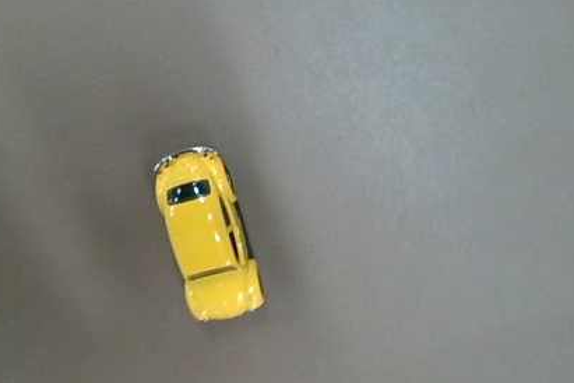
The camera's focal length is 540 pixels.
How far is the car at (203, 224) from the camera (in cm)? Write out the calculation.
Actual size ≈ 10.4 cm
Opposite edges: (182, 152), (232, 316)
Apparent size = sqrt((232 - 182)^2 + (316 - 152)^2) = 171 px
Depth = focal length * actual size / apparent size = 540 * 10.4 / 171 = 32.8 cm
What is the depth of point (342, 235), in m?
0.335
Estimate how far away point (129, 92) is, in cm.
33.6
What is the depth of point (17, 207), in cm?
35.9
